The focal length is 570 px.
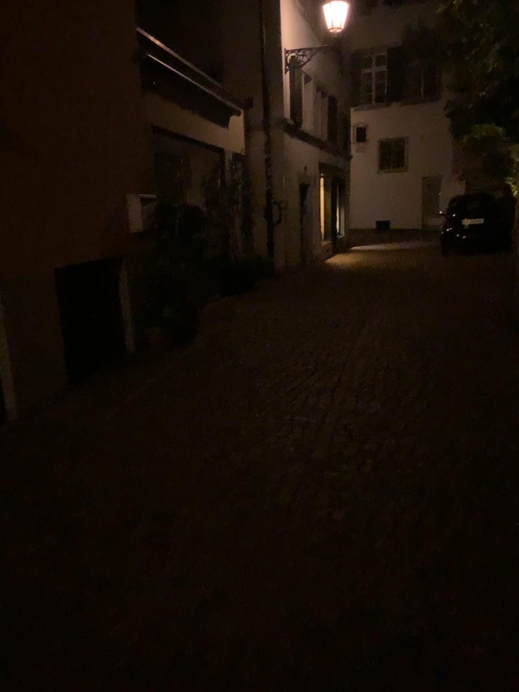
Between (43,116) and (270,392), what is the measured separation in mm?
2690

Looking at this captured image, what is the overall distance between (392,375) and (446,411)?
0.90 meters

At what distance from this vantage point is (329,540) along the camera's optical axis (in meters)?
2.53

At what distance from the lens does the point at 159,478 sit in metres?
3.14

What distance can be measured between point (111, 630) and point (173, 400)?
96.1 inches

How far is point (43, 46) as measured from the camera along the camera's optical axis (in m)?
4.25

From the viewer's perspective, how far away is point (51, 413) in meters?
4.14

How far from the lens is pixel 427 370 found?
4.95m

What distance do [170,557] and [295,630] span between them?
2.17ft

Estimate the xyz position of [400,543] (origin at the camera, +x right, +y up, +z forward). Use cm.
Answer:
(61, -89, 249)

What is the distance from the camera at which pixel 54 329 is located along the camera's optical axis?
4.38 meters

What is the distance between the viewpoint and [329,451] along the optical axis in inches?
136

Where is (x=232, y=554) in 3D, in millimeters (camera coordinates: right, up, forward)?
(-111, -923, 2459)

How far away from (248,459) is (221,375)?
66.0 inches

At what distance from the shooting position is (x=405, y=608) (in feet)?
6.87

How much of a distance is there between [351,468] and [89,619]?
5.38 ft

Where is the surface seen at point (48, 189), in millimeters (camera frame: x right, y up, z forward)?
(-1583, 1126, 4336)

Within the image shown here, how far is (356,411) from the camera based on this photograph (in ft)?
13.5
